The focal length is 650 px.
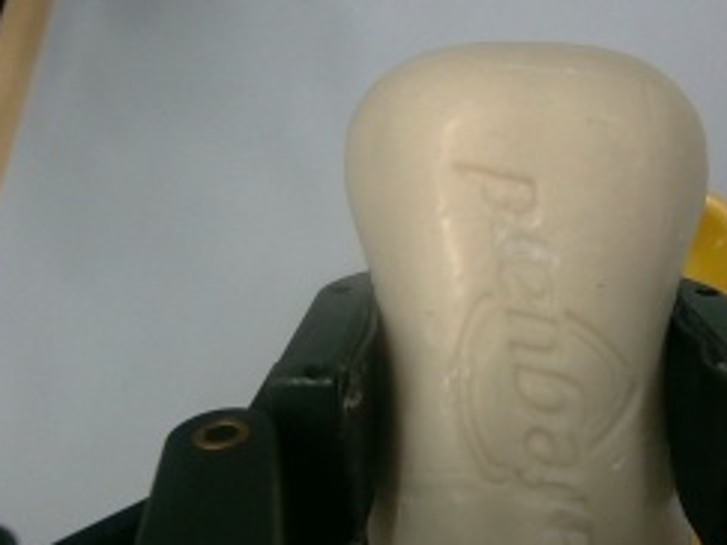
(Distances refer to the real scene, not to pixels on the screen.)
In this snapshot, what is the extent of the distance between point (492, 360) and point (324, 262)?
16.7 centimetres

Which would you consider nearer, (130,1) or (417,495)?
(417,495)

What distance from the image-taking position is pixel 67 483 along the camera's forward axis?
22.0 cm

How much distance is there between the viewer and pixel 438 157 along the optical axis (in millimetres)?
69

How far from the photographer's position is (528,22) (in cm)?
24.5

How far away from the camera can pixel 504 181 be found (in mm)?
67

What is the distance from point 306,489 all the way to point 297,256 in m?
0.166

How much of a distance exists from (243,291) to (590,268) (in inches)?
6.96

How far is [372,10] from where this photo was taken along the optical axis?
25.2 cm

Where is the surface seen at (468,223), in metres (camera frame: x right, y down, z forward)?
(0.011, -0.005, 0.068)

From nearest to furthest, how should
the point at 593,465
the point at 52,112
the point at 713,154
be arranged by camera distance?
1. the point at 593,465
2. the point at 713,154
3. the point at 52,112

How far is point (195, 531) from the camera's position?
0.055 metres

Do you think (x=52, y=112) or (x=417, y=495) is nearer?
(x=417, y=495)

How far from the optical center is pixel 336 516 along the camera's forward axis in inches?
2.72

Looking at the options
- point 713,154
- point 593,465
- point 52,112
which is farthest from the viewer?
point 52,112

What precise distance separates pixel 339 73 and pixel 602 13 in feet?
0.340

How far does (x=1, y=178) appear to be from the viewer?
252 millimetres

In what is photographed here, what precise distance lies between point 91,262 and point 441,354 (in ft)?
0.648

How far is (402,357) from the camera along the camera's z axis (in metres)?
0.073

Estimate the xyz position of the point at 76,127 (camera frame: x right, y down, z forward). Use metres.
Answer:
(-0.102, -0.052, 0.251)

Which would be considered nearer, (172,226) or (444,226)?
(444,226)

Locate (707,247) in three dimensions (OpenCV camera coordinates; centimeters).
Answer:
(10.7, -0.8, 19.0)

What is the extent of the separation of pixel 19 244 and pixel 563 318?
0.738 feet
